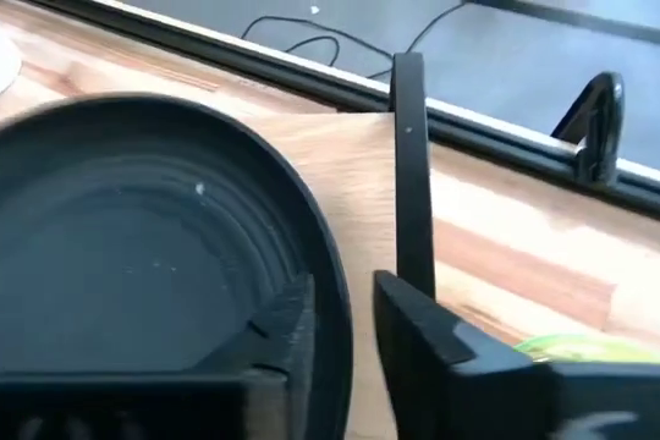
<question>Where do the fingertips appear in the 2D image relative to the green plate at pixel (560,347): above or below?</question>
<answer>above</answer>
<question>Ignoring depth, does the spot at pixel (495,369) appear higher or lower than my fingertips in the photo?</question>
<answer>lower</answer>
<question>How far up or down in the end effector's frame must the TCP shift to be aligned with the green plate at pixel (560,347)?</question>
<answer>11.8 cm down</answer>
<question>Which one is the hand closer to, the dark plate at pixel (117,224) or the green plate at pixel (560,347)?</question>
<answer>dark plate</answer>
